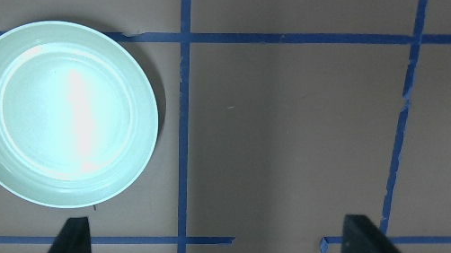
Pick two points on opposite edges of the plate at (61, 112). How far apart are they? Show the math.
True size ≈ 19.7 cm
Edges: (60, 21), (60, 206)
Size in the image = 206 - 21 = 185 px
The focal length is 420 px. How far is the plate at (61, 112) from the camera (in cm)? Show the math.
Depth = focal length * true size / size in the image = 420 * 19.7 / 185 = 44.7 cm
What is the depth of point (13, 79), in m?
0.433
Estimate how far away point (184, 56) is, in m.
0.436
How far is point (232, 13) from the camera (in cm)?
42.4
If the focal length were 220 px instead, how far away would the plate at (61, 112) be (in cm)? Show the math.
Depth = focal length * true size / size in the image = 220 * 19.7 / 185 = 23.4 cm
